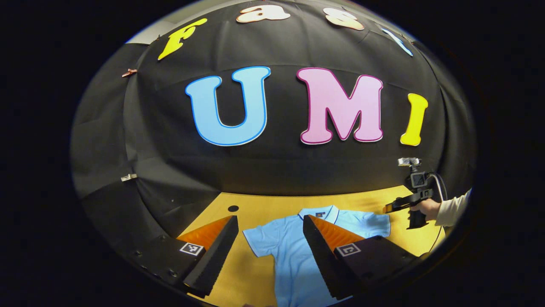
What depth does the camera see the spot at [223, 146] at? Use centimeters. 50.5 cm.
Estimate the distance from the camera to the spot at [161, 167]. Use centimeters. 52.6 cm.
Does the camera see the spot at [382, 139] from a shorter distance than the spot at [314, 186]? Yes.
